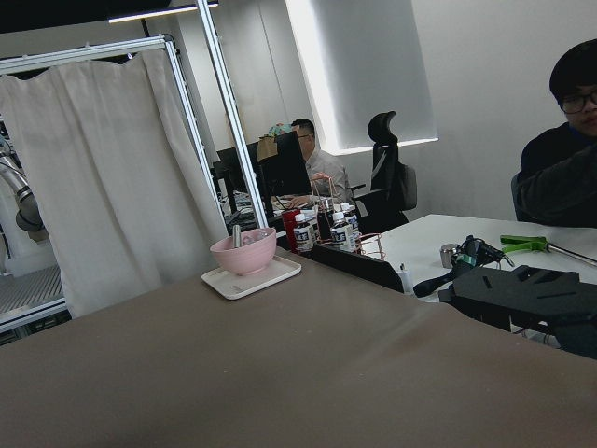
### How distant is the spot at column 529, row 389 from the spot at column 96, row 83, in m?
about 1.90 m

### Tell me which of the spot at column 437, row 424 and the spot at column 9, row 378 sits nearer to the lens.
the spot at column 437, row 424

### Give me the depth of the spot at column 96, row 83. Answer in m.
about 1.82 m

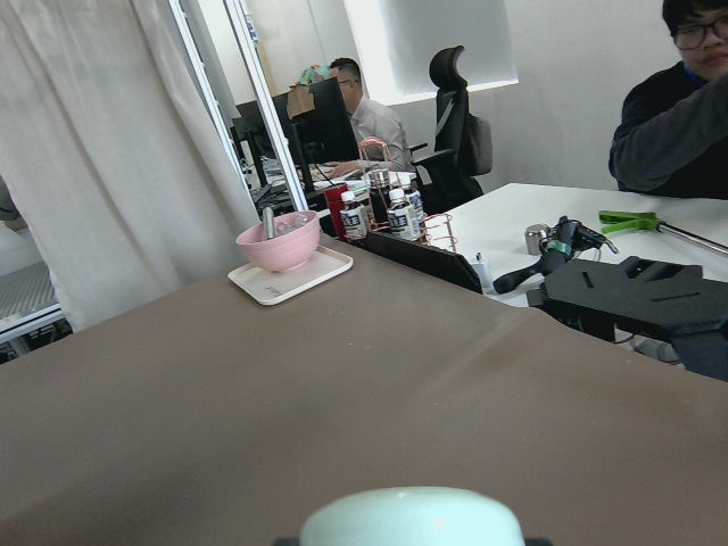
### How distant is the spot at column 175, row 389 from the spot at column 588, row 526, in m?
about 0.65 m

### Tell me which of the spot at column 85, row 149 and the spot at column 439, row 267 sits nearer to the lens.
the spot at column 439, row 267

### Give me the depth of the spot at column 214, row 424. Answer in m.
about 0.72 m

